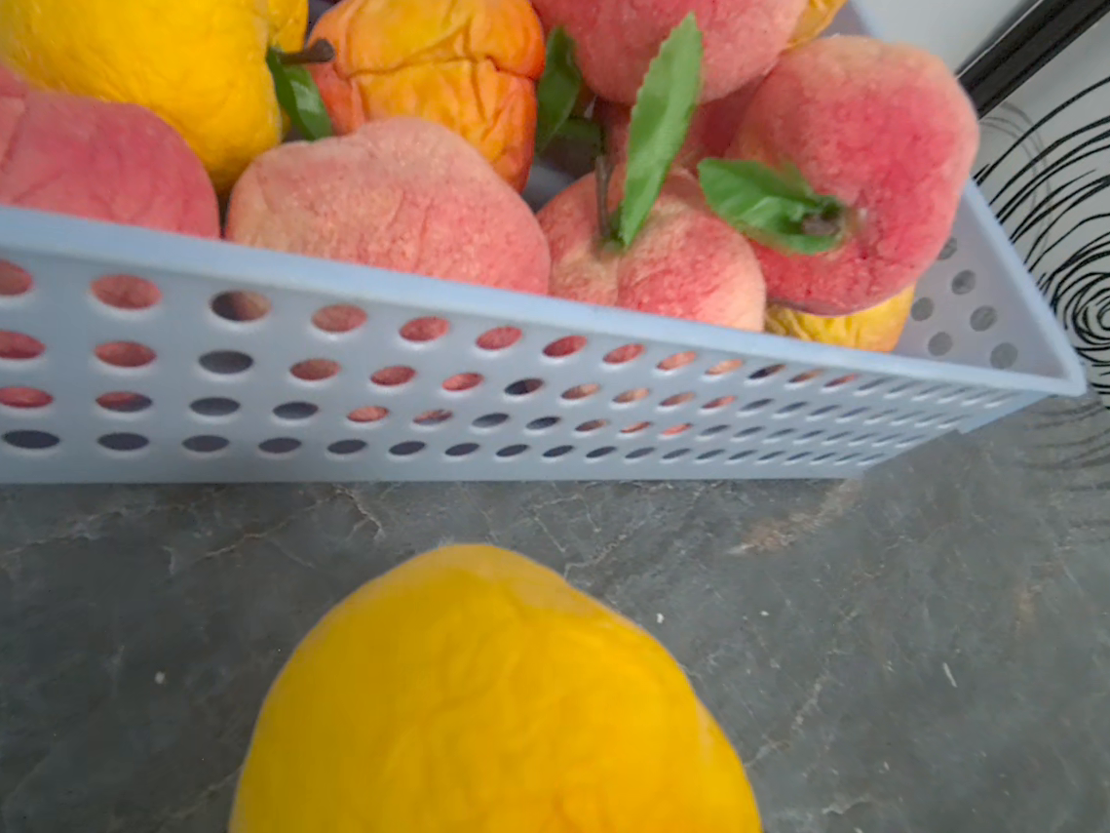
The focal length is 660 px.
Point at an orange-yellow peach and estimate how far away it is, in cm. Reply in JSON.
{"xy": [438, 43], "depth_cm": 16.7}
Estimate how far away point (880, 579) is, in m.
0.263
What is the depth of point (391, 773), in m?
0.060
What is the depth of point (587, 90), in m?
0.195
